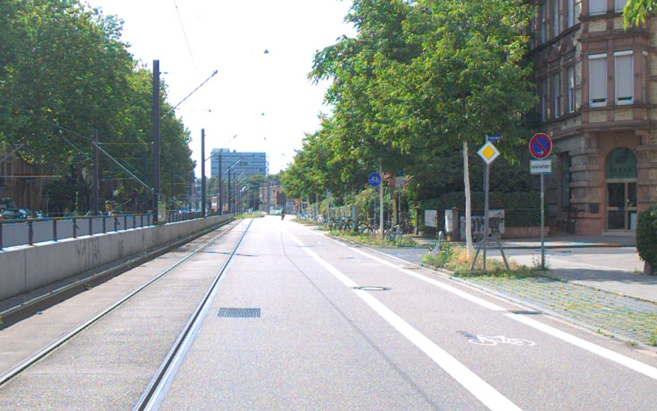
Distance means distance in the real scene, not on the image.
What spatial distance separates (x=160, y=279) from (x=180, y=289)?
2.63m

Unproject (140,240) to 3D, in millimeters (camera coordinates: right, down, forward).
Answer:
(-6251, 1097, 30969)

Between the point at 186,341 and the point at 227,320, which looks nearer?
the point at 186,341

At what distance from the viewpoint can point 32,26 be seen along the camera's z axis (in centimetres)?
6365

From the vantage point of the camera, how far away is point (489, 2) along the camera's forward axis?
24680 mm

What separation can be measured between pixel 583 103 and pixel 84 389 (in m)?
36.8

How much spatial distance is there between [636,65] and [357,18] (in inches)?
620

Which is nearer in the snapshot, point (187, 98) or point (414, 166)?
point (187, 98)

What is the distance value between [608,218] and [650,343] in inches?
1254

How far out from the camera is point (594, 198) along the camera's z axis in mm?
42589

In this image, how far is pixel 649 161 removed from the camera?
135 feet

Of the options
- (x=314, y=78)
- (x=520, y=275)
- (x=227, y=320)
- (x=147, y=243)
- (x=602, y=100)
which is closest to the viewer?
(x=227, y=320)

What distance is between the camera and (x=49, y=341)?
10924 millimetres

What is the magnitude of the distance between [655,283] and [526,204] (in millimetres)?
24575

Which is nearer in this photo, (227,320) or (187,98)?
(227,320)

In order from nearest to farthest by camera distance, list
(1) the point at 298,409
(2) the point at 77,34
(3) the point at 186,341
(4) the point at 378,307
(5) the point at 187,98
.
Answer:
(1) the point at 298,409 → (3) the point at 186,341 → (4) the point at 378,307 → (5) the point at 187,98 → (2) the point at 77,34

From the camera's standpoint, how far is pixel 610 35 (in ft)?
133

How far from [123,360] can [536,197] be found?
35595 millimetres

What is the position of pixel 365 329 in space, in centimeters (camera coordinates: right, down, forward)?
(47, 155, 1231)

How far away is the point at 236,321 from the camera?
1293 centimetres

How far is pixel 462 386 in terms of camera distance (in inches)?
329

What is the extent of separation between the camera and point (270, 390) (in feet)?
26.2

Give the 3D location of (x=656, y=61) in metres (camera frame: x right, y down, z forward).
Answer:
(14.13, -5.89, 41.21)
